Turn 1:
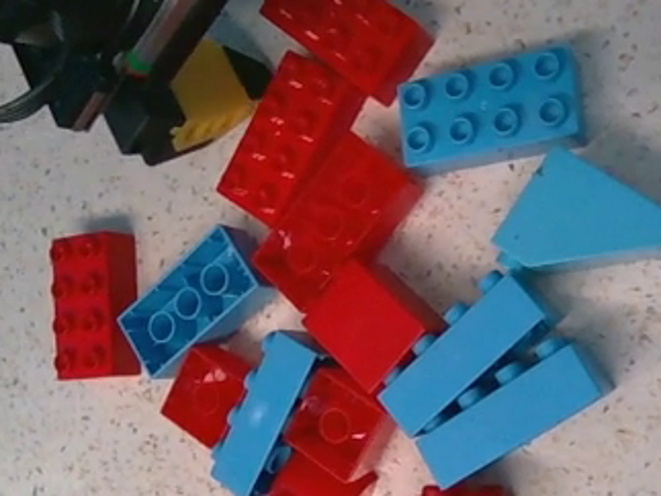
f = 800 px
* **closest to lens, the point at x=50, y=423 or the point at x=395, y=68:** point at x=395, y=68
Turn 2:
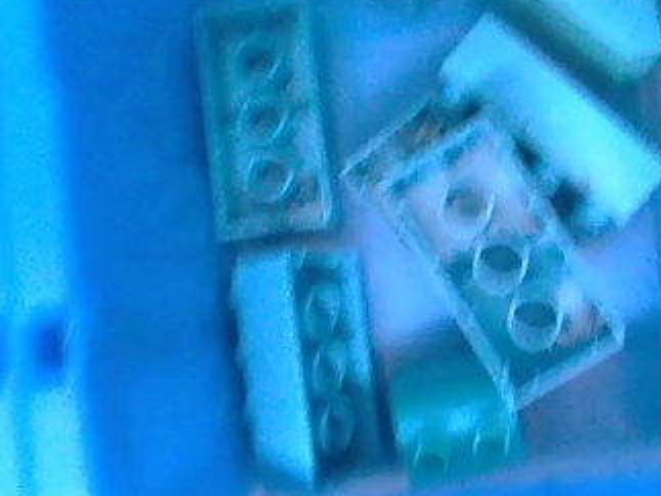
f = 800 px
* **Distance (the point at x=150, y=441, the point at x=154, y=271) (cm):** 4
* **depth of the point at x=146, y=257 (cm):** 18
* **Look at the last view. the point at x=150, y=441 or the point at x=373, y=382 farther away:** point at x=373, y=382
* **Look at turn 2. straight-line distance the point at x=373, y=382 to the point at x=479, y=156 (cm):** 7
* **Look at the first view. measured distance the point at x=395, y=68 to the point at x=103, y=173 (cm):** 16
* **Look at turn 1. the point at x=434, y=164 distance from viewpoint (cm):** 30
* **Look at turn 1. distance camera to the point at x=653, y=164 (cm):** 27
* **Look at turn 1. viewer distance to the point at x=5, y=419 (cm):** 40
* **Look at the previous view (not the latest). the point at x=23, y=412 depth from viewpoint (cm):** 39
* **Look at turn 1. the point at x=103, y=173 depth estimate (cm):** 39
